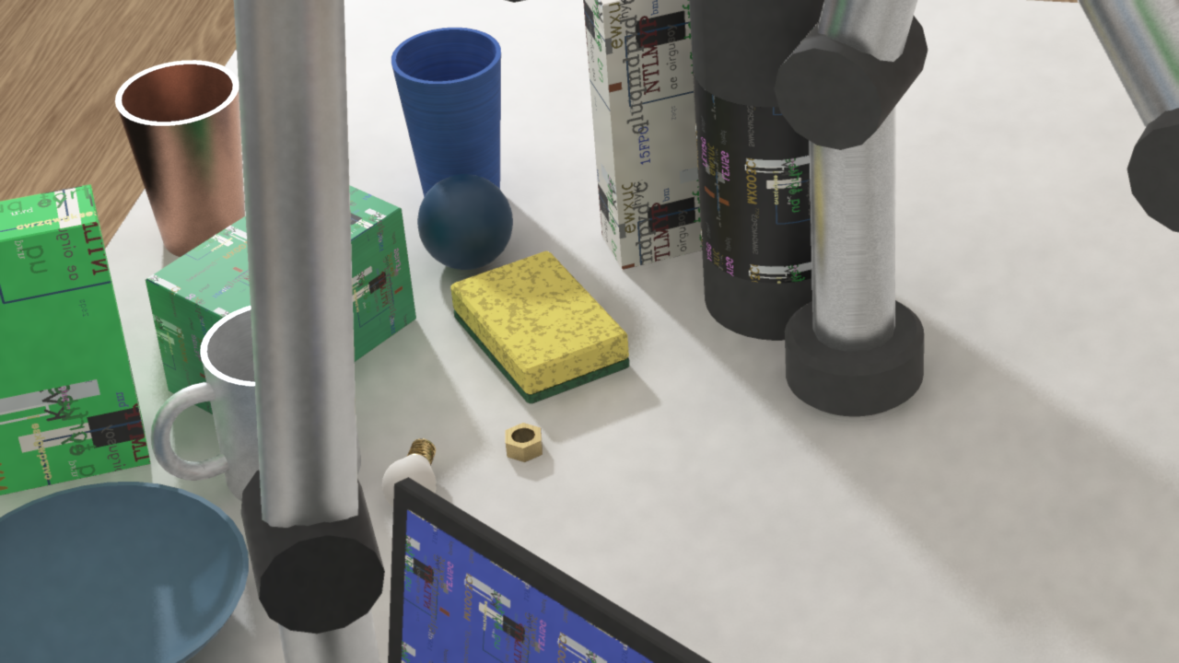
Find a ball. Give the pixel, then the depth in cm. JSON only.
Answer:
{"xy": [465, 222], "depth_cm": 149.6}

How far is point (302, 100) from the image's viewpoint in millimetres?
982

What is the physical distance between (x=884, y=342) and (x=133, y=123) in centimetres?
45.9

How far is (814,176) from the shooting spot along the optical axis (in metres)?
1.33

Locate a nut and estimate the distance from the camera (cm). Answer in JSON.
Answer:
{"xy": [519, 445], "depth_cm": 138.1}

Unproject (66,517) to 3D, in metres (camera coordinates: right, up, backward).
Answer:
(-0.273, -0.097, -1.341)

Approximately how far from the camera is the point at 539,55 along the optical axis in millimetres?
1730

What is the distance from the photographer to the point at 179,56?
12.012ft

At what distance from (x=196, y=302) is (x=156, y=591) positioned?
166mm

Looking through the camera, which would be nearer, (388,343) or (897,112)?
(388,343)

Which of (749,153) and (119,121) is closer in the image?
(749,153)

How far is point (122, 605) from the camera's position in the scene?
130.9 cm

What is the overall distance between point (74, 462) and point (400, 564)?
383mm

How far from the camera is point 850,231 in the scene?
1.34 meters

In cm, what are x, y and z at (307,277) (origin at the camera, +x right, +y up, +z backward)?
(-11.3, 2.2, -102.9)

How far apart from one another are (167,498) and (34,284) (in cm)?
13.0

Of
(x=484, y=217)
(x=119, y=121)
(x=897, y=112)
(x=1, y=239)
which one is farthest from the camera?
(x=119, y=121)

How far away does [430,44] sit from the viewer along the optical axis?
1560mm

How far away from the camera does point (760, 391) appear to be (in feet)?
4.66
